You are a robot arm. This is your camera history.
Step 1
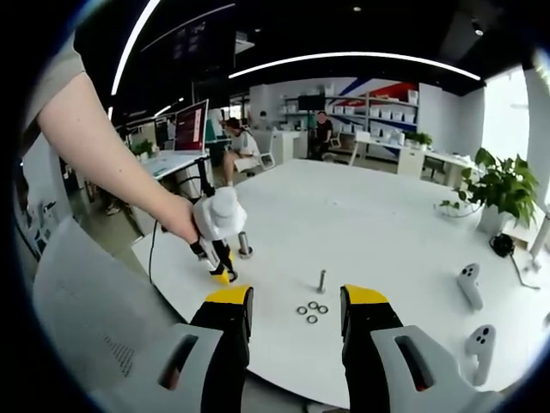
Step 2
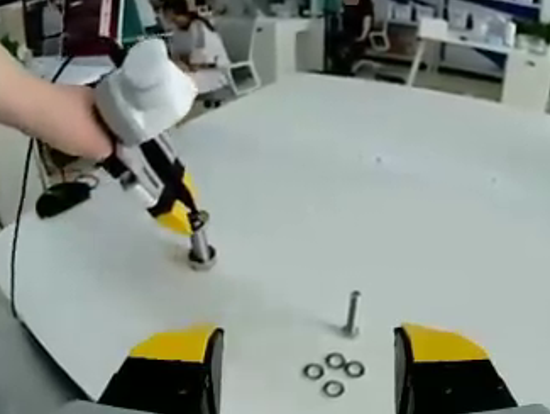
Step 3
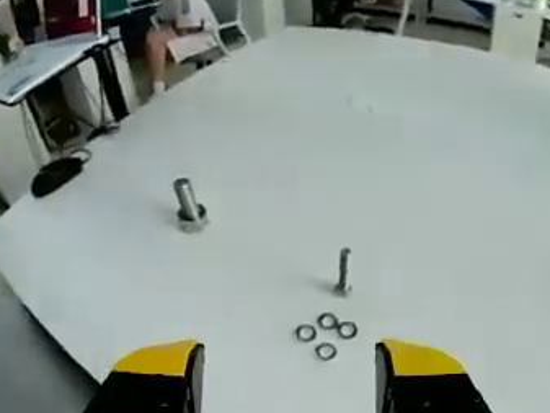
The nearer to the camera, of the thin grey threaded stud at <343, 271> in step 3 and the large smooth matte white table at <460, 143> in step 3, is the thin grey threaded stud.
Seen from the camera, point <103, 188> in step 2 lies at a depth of 60 cm.
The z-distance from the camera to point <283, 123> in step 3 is 59 cm.
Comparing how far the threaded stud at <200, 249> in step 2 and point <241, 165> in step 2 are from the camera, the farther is point <241, 165> in step 2.
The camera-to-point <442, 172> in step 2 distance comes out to 59 cm.
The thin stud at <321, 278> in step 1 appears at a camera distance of 30 cm.
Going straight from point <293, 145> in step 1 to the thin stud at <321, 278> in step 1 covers 393 cm.
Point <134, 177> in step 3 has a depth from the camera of 51 cm.
